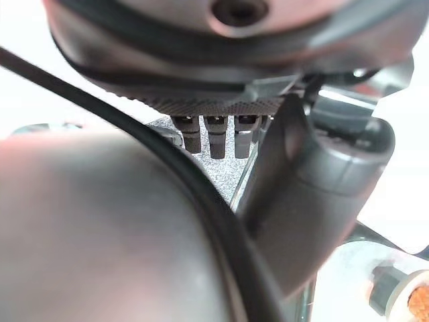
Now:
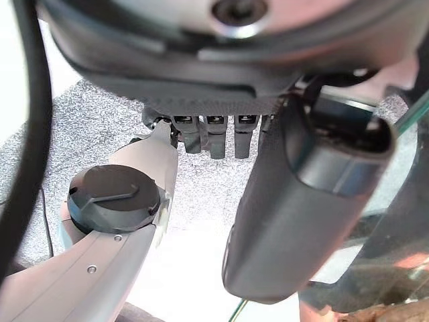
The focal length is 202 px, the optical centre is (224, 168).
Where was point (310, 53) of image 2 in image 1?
on the gripper
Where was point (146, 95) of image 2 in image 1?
on the gripper
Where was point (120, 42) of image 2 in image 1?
on the gripper
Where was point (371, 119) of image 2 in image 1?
on the gripper
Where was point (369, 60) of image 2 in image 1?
on the gripper
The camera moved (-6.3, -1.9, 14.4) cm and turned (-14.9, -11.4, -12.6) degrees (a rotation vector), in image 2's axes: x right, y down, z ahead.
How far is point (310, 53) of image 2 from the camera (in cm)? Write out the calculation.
Match in image 1: it moves with the camera, so can't triangulate
Estimated depth ≈ 4.9 cm
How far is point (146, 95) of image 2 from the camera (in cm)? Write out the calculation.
Match in image 1: it moves with the camera, so can't triangulate
Estimated depth ≈ 6.5 cm
